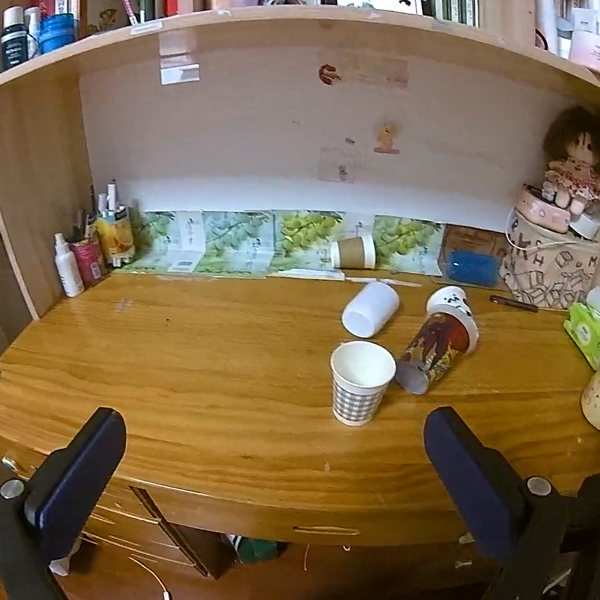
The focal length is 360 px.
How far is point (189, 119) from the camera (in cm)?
63.1
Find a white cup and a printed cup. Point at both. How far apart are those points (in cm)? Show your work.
White cup: pixel (375, 304), depth: about 52.8 cm
Printed cup: pixel (362, 367), depth: about 39.8 cm
Difference in the image plane: about 9.1 cm
Depth difference = 52.8 - 39.8 = 13.0 cm
Distance = sqrt(difference in the image plane^2 + depth difference^2) = sqrt(9.1^2 + 13.0^2) = 15.9 cm
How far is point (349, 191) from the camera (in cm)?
67.5
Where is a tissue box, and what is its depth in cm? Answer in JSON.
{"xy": [579, 327], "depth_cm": 47.6}
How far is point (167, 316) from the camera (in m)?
0.60
